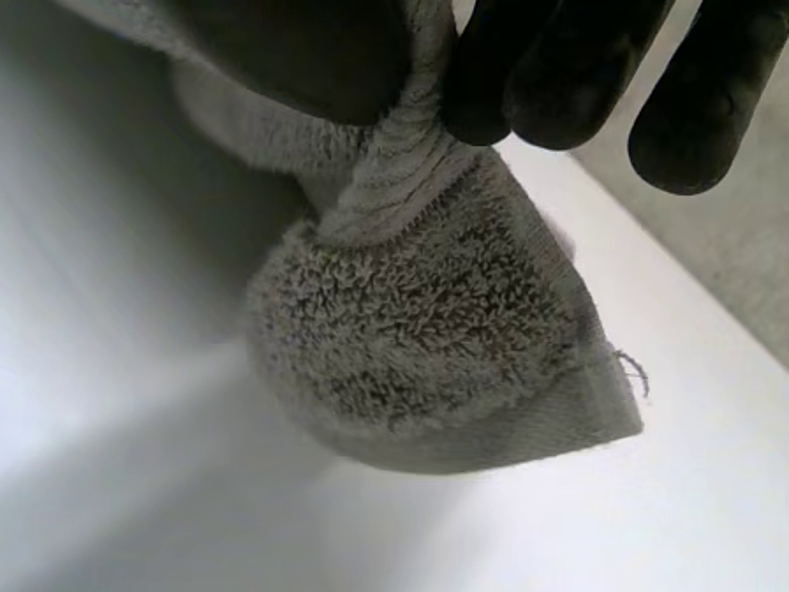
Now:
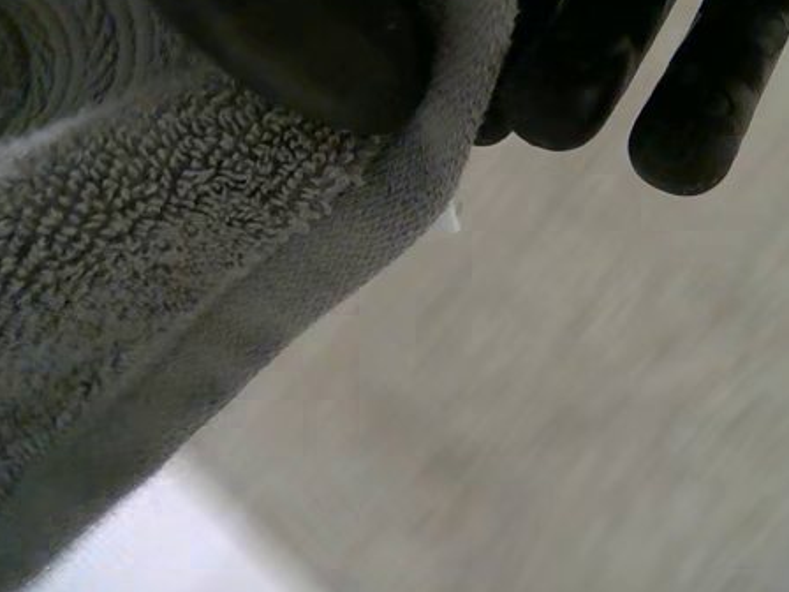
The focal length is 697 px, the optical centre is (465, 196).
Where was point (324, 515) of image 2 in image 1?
[708, 209]
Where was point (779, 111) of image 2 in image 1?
out of view
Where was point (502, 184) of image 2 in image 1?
out of view
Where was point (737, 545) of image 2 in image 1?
out of view
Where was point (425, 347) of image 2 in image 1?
out of view
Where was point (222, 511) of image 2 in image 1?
[617, 203]
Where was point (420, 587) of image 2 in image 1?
out of view
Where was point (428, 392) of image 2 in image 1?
out of view
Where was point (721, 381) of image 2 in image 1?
out of view
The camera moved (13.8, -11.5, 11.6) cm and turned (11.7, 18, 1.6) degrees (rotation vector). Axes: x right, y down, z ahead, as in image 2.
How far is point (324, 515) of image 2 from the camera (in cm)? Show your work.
Same point in image 1: (708, 209)
Lens distortion: small
With the camera's turn undone = (708, 209) rotated by (-11.7, -18, -1.6) degrees = (484, 347)
Disparity in y = 347 - 515 = -168 px
Pixels from centre = 347 - 196 = 151 px
Depth = (focal length * move down - pixels from centre * move ahead) / disparity = (697 * (-11.5) - 151 * 11.6) / (-168) = (-8015.5 - 1751.6) / (-168) = -9767.1 / (-168) = 58.1 cm
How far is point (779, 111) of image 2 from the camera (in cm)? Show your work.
Same point in image 1: out of view, so can't triangulate
Estimated depth ≈ 53.4 cm
